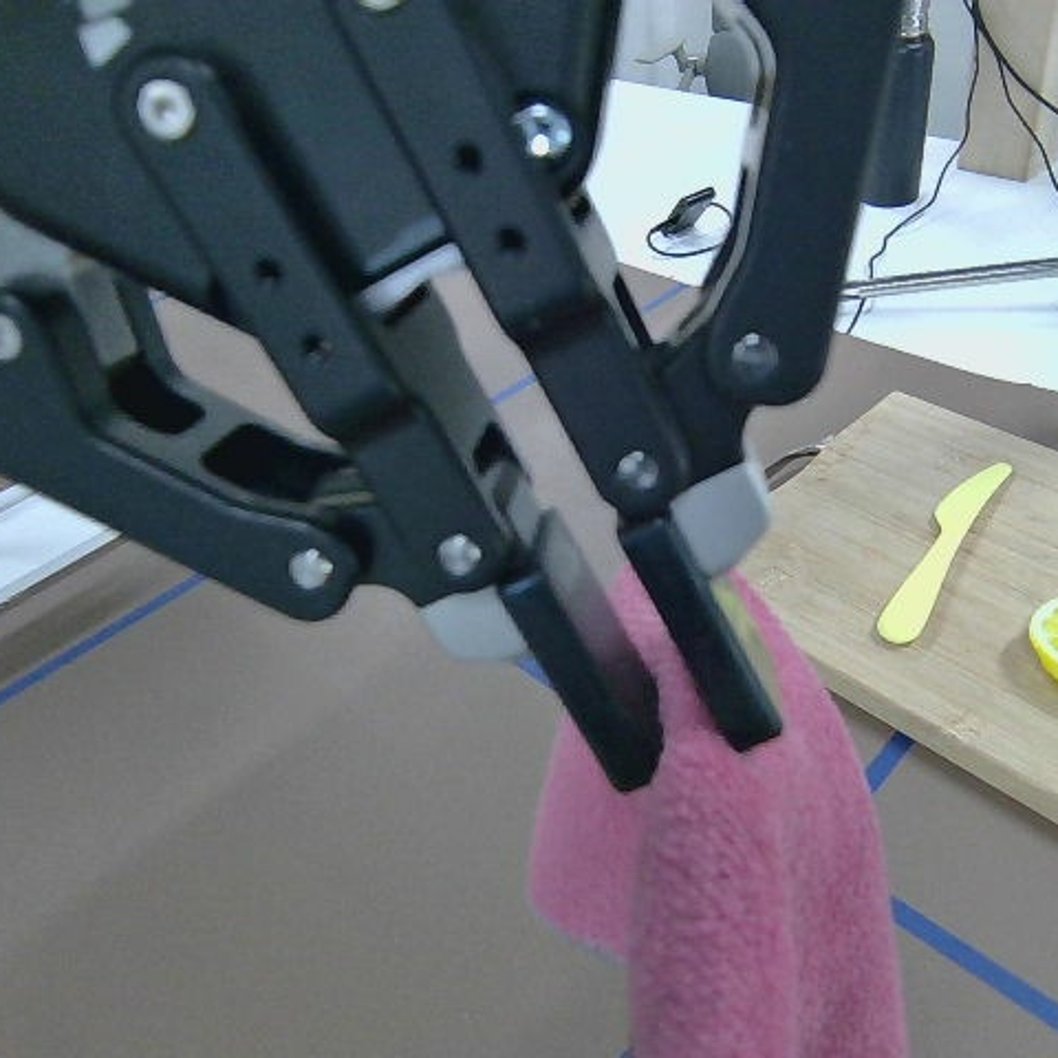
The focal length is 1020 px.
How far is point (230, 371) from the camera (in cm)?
84.2
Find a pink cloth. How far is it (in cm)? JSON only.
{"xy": [730, 876], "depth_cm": 14.8}
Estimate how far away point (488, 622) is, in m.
0.14
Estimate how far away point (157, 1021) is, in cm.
41.8
